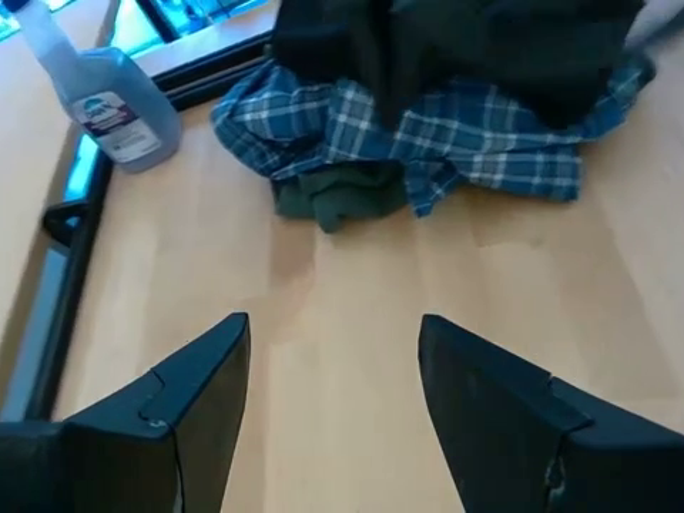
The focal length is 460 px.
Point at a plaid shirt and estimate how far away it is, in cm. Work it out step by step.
Pixel: (294, 126)
Endpoints: (220, 139), (599, 136)
Size in the image = √((599 - 220)² + (139 - 136)²) = 379 px
Physical size ≈ 30.7 cm
Distance = focal length × physical size / size in the image = 460 × 30.7 / 379 = 37.3 cm
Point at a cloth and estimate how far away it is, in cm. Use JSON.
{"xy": [351, 190], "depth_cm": 41.8}
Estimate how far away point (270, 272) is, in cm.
44.1
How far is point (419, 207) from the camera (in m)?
0.370
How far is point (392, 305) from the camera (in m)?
0.378
